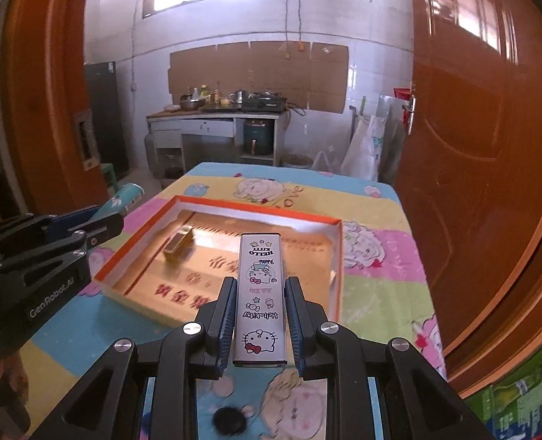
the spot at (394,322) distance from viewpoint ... 0.23 m.
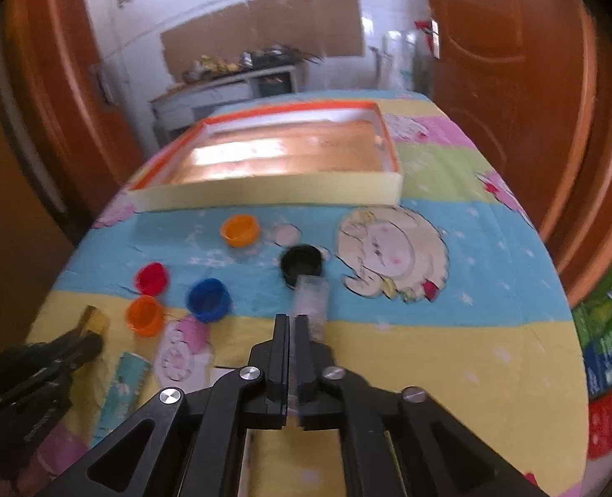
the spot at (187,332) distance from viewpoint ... 0.15 m.
